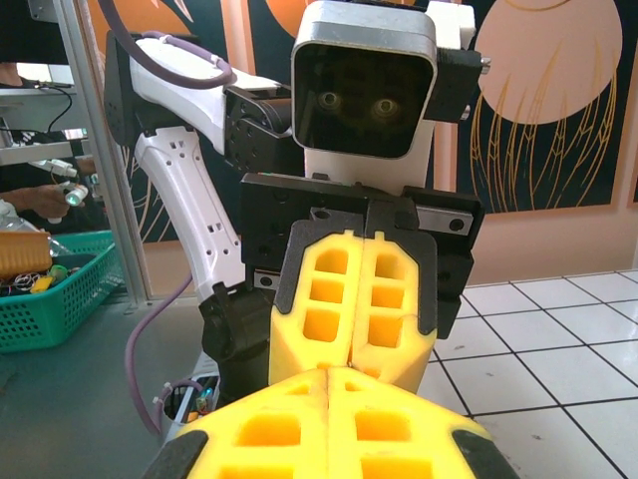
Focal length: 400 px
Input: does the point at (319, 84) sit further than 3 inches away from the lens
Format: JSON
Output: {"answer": true}
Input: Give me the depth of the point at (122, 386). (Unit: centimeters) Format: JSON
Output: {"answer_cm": 51.7}
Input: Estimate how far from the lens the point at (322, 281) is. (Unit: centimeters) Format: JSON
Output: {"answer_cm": 12.7}
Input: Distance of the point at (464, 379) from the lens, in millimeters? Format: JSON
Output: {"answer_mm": 480}
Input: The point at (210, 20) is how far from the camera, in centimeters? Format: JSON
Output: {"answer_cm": 63.9}
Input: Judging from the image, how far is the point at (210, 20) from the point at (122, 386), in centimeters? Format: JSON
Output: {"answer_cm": 57.3}
